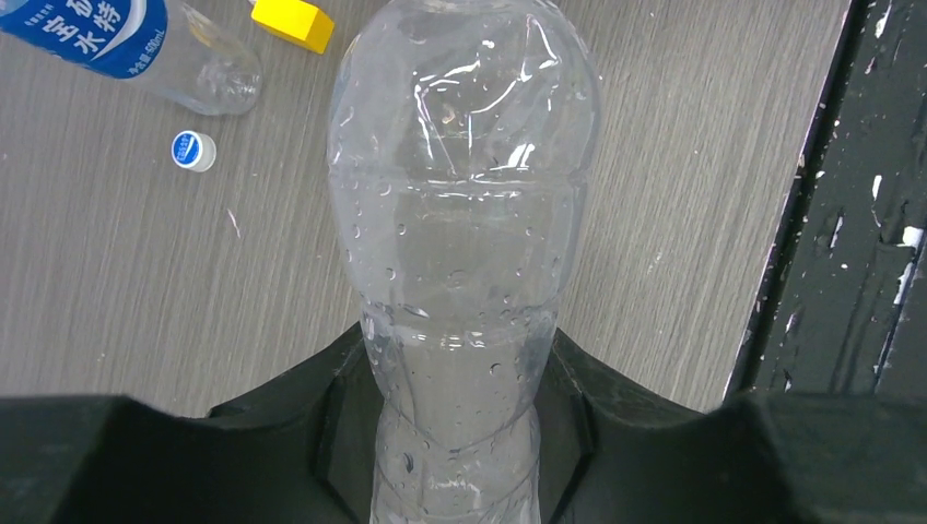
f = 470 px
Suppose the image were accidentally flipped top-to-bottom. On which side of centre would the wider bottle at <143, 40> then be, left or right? left
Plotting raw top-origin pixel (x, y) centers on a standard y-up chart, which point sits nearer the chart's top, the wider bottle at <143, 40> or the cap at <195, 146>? the cap
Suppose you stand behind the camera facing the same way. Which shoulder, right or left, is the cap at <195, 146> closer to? left
